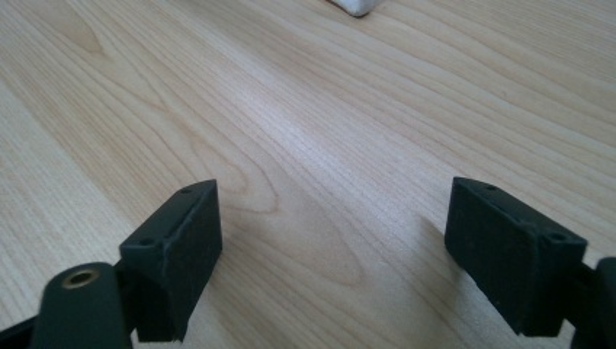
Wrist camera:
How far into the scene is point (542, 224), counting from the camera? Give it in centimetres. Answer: 6.3 cm
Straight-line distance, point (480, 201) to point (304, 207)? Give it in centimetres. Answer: 5.5 cm
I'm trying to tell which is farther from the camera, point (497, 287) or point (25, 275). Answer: point (25, 275)
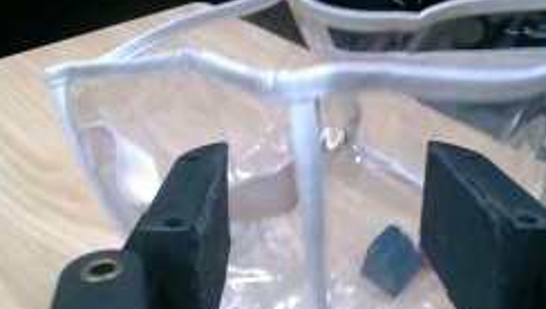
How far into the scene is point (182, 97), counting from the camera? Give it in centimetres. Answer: 26.9 cm
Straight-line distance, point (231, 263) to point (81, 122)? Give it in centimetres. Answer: 14.4 cm
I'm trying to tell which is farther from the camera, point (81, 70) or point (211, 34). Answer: point (211, 34)
